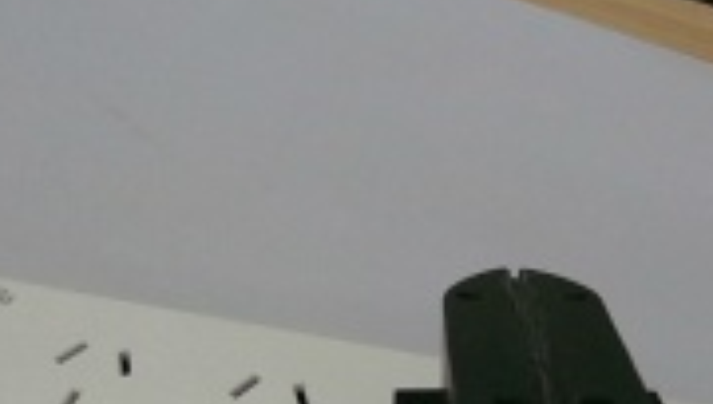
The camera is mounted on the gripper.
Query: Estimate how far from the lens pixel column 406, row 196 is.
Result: 29.3 cm
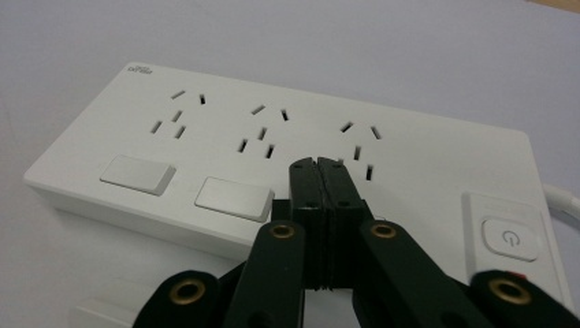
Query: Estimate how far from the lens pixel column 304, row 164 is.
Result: 10.5 cm
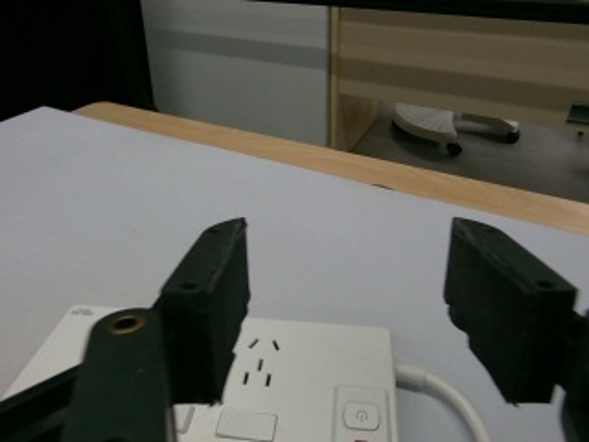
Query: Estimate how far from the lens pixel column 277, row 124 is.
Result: 164.5 cm
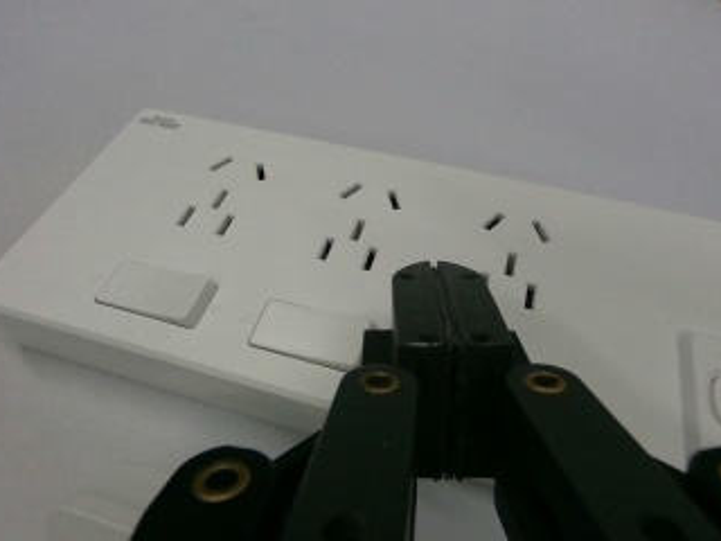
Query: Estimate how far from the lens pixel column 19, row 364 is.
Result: 14.7 cm
